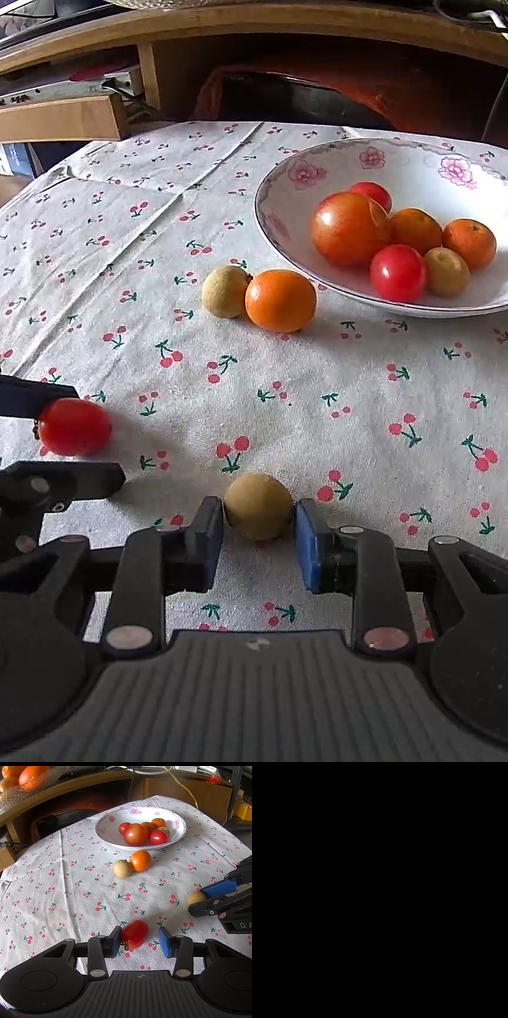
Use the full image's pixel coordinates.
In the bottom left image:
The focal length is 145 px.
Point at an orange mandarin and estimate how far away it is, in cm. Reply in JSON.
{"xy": [141, 860], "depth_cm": 20.0}
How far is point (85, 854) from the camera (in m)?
0.25
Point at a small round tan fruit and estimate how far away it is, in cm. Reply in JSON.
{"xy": [195, 897], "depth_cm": 16.9}
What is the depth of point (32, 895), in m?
0.19
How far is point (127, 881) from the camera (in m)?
0.21
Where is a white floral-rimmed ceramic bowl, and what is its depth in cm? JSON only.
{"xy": [107, 830], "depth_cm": 26.7}
